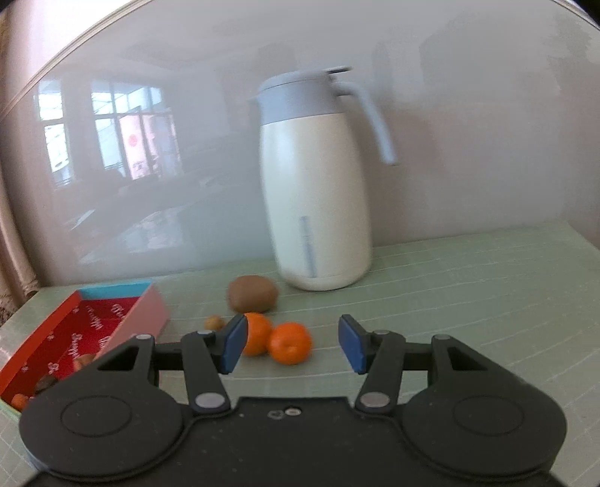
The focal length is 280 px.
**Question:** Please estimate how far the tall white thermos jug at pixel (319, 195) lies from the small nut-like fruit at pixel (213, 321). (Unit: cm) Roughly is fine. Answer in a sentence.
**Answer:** Going straight from the tall white thermos jug at pixel (319, 195) to the small nut-like fruit at pixel (213, 321) covers 18 cm.

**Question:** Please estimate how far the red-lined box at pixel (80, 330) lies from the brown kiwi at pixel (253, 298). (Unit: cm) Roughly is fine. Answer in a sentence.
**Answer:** Going straight from the red-lined box at pixel (80, 330) to the brown kiwi at pixel (253, 298) covers 29 cm.

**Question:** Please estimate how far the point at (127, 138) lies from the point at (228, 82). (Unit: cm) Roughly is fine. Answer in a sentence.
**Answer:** Going straight from the point at (127, 138) to the point at (228, 82) covers 21 cm.

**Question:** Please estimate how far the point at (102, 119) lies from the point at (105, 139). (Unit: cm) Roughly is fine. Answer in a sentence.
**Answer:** Going straight from the point at (102, 119) to the point at (105, 139) covers 4 cm.

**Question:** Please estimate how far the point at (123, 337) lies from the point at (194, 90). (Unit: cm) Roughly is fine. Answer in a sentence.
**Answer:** Going straight from the point at (123, 337) to the point at (194, 90) covers 37 cm.

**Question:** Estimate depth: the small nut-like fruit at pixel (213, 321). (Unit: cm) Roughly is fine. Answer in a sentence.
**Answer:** From the lens, the small nut-like fruit at pixel (213, 321) is about 28 cm away.

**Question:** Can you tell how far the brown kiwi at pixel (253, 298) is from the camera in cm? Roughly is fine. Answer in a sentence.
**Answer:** The estimated depth of the brown kiwi at pixel (253, 298) from the camera is 31 cm.

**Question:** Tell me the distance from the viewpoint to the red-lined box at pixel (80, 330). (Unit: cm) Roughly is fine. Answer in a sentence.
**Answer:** The camera sees the red-lined box at pixel (80, 330) at a depth of 32 cm.

